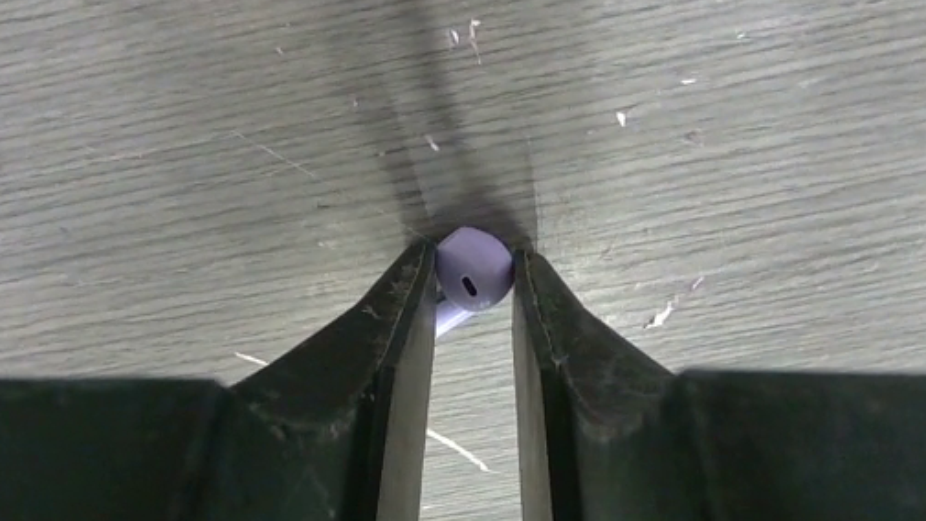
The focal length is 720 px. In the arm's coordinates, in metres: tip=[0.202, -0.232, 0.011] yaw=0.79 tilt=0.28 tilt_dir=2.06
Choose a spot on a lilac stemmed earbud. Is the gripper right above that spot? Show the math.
Lilac stemmed earbud: pixel (475, 266)
Spot straight below the gripper: (468, 260)
Gap right in the image ≈ 0.001 m
Gap up in the image ≈ 0.004 m
Image right, in the arm's axes = (cos(yaw), sin(yaw)) = (cos(0.79), sin(0.79)) = (0.704, 0.710)
Image up, in the arm's axes = (-sin(yaw), cos(yaw)) = (-0.710, 0.704)
Move = gap right × image right + gap up × image up = 0.001 × (0.704, 0.710) + 0.004 × (-0.710, 0.704) = (-0.002, 0.004) m
Target = tip + move = (0.202, -0.232) + (-0.002, 0.004) = (0.200, -0.228) m
Length of the move = √((-0.002)² + 0.004²) = 0.004 m
Lined up (within 0.02 m)? 0.004 < 0.02, so yes
